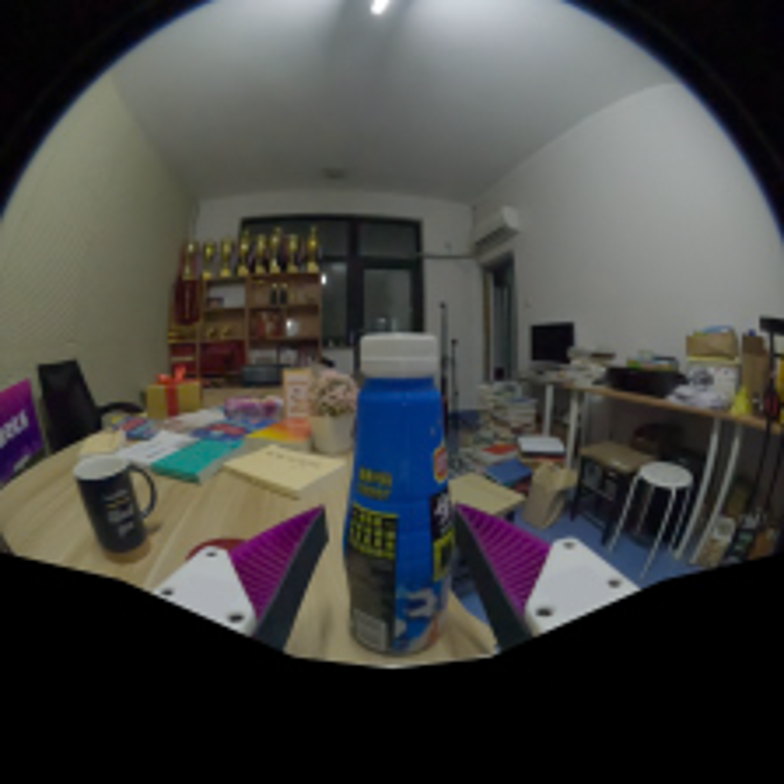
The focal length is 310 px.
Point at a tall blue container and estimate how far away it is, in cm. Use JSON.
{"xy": [397, 540], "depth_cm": 13.1}
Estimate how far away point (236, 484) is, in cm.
42.3
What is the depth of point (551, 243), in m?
2.345
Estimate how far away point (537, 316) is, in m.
2.764
